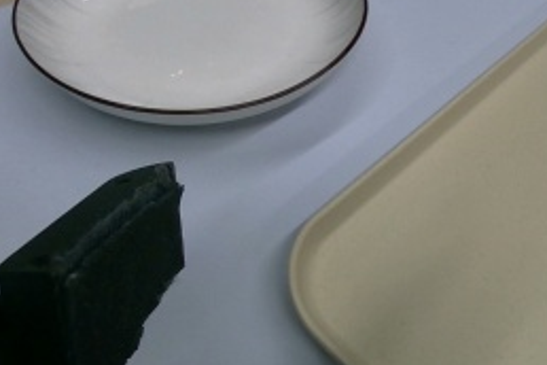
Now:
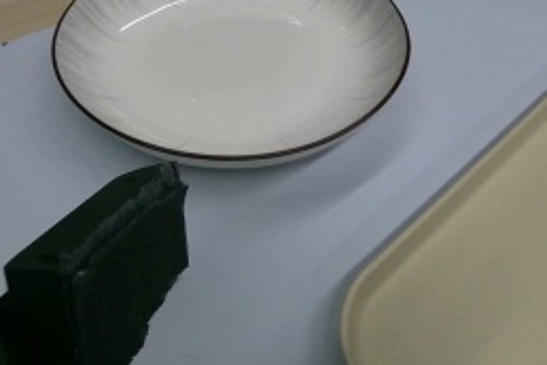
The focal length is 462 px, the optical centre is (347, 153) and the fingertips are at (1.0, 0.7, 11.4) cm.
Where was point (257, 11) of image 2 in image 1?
out of view
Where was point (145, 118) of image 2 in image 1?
[110, 81]
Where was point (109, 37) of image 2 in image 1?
[72, 7]
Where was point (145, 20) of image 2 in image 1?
out of view
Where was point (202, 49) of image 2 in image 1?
[167, 19]
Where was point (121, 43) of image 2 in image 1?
[85, 13]
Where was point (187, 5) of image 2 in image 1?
out of view
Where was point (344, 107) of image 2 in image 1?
[304, 69]
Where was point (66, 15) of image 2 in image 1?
out of view
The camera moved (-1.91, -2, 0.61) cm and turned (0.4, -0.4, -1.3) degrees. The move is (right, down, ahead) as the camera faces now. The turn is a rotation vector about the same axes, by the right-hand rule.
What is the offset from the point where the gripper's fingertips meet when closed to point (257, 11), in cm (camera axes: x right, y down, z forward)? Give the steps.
Match in image 1: out of view, so can't triangulate
Estimated depth ≈ 29.6 cm
Right of the camera = (x − centre x) × depth ÷ focal length = (257 − 347) × 29.6 ÷ 462 = -5.8 cm
Down from the camera = (y − centre y) × depth ÷ focal length = (11 − 153) × 29.6 ÷ 462 = -9.1 cm
Offset = (right, down, depth) − fingertips = (-5.8, -9.1, 29.6) − (1.0, 0.7, 11.4) = (-6.8, -9.8, 18.2) cm
Is that point where the fingertips would close? no
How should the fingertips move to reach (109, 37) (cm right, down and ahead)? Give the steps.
Match in image 1: (72, 7)
Lens distortion: small
Corrected for the turn = (72, 7) rotated by (-0.4, 0.4, 1.3) degrees = (80, 5)
Shift in y = 5 − 37 = -32 px
Pixels from centre = 5 − 153 = -148 px
Depth = (focal length × move down − pixels from centre × move ahead) ÷ shift = (462 × (-2) − (-148) × 0.61) ÷ (-32) = (-924 − (-90.28)) ÷ (-32) = -833.72 ÷ (-32) = 26.1 cm
Right of the camera ≈ -13.6 cm
Down from the camera ≈ -6.6 cm
Offset = (right, down, depth) − fingertips = (-13.6, -6.6, 26.1) − (1.0, 0.7, 11.4) = (-14.6, -7.3, 14.7) cm
Is that point where the fingertips would close? no
